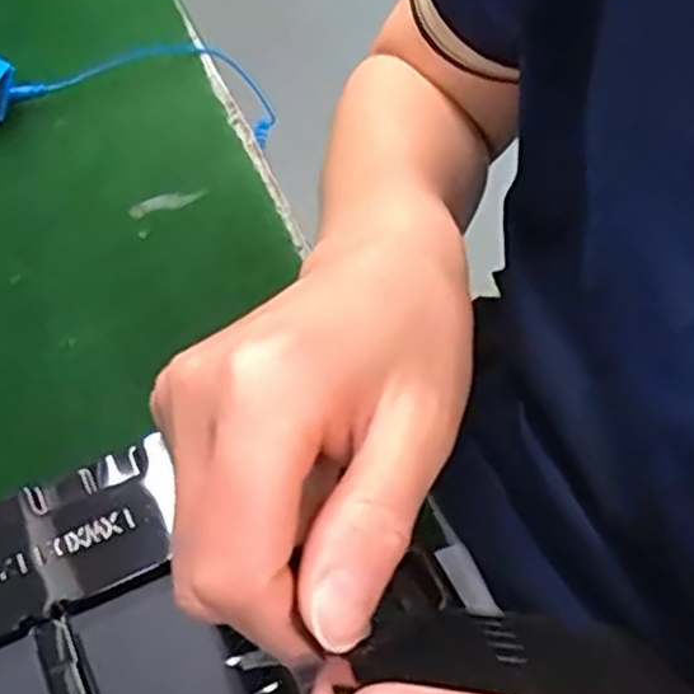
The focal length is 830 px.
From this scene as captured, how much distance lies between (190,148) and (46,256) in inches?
4.23

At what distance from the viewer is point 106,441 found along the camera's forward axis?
0.36 m

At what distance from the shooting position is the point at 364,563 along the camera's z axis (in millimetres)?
175

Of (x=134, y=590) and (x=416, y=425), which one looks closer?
(x=416, y=425)

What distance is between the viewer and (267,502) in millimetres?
168

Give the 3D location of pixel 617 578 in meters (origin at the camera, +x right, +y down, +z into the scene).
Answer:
(0.108, 0.094, 0.343)

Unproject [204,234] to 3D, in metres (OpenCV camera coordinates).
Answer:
(-0.075, -0.058, 0.429)

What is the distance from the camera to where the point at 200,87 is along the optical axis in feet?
1.62

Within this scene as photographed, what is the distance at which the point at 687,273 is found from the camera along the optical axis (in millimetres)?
259

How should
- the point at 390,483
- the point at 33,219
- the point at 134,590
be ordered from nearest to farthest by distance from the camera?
the point at 390,483
the point at 134,590
the point at 33,219

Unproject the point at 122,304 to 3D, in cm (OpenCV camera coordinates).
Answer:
(-10.9, -2.0, 39.4)

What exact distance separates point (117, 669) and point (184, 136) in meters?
0.30

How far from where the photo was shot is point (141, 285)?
0.40m

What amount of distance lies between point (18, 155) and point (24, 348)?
132 mm

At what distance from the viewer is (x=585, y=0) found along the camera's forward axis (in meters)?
0.28

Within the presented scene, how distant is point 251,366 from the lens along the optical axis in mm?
177

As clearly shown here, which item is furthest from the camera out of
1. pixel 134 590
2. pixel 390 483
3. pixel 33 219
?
pixel 33 219

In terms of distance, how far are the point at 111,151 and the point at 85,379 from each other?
0.495 ft

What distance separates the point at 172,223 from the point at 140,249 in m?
0.03

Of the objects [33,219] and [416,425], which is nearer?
[416,425]

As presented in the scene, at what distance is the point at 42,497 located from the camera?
307mm

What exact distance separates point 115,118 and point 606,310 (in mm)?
314
